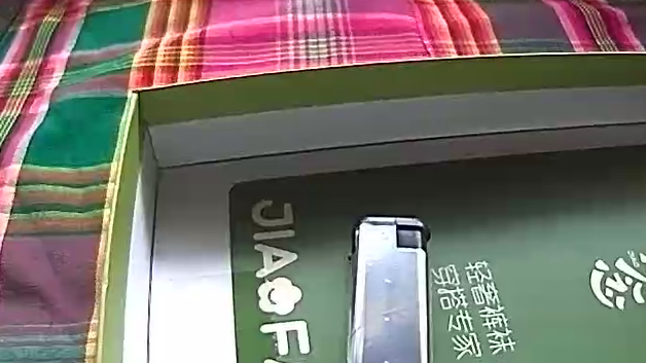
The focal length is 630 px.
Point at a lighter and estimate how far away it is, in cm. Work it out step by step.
Location: (390, 350)
Edge pixels: (348, 348), (429, 348)
Size in the image = 429 - 348 = 81 px
Real size ~ 2.1 cm
Depth = focal length * real size / size in the image = 630 * 2.1 / 81 = 16.3 cm
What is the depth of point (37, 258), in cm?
18.3
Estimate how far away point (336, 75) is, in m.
0.199
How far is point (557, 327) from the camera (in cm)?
17.9
